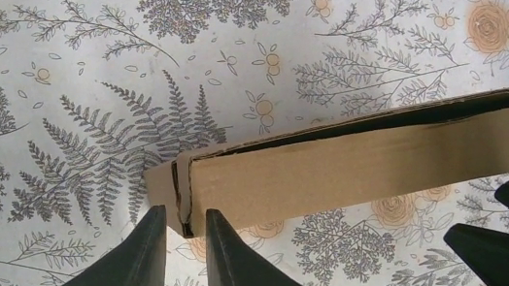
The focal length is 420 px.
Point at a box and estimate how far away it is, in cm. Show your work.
Position in the image: (405, 150)
Edge pixels: (371, 114), (388, 196)
Apparent span = √((388 - 371)² + (196 - 114)²) = 84 px
Actual span ≈ 3.7 cm
Depth = focal length · actual span / apparent span = 420 · 3.7 / 84 = 18.5 cm
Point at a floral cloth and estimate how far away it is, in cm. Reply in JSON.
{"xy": [16, 59], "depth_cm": 27.6}
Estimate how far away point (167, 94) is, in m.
0.295
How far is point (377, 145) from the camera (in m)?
0.177
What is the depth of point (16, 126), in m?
0.275
